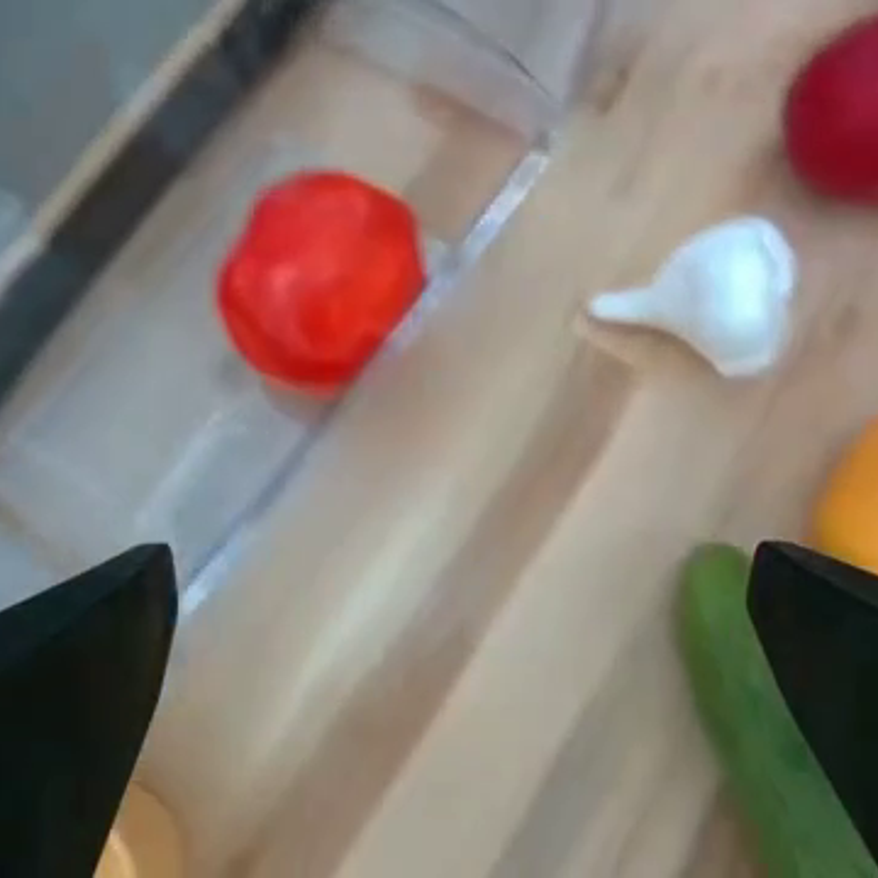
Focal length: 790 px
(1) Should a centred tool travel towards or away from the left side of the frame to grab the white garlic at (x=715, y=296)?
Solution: away from
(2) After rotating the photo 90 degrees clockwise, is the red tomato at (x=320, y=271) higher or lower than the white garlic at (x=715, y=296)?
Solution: higher
